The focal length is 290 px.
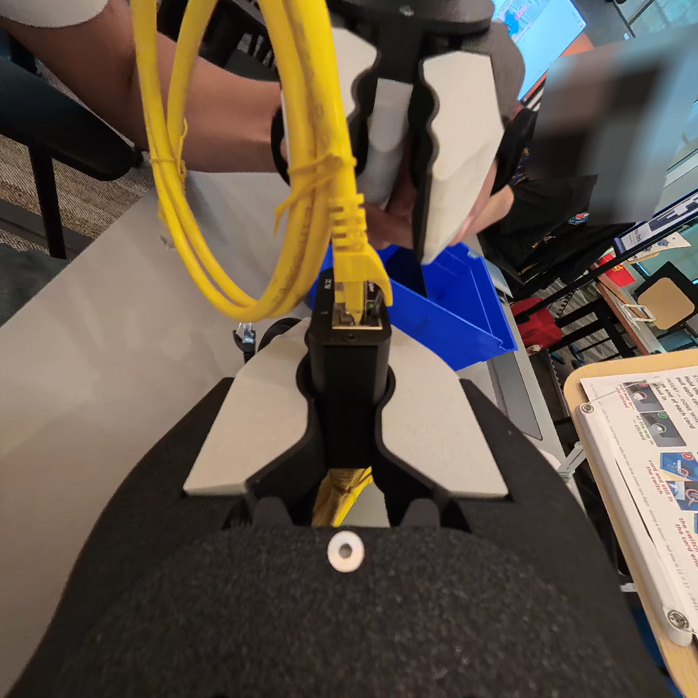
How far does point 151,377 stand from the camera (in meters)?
0.234

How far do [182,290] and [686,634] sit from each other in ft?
1.696

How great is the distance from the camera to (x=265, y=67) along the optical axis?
1.164m

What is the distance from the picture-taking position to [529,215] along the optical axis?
42.68 inches

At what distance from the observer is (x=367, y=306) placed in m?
0.079

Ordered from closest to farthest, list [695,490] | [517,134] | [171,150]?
[171,150] → [517,134] → [695,490]

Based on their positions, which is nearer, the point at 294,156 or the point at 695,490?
the point at 294,156

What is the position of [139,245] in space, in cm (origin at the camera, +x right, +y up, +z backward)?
(-20.4, 10.1, -28.5)

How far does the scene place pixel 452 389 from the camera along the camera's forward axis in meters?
0.089

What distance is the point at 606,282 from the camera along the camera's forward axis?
2.340 m

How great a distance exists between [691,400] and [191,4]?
1.700 ft

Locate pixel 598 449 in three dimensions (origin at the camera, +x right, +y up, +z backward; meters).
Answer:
(0.277, -0.111, -0.325)

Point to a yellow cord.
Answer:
[349,264]

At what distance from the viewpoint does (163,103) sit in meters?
0.278

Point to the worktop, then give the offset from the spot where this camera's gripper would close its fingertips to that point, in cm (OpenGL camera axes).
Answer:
(94, 340), offset (-19.6, -0.4, -8.3)

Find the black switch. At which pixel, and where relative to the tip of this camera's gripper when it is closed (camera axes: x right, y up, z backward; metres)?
(349, 362), offset (0.000, -0.014, 0.068)

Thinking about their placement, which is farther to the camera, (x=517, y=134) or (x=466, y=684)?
(x=517, y=134)

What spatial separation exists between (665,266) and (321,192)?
122.67 inches

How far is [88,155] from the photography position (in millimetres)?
294

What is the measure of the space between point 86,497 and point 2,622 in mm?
57
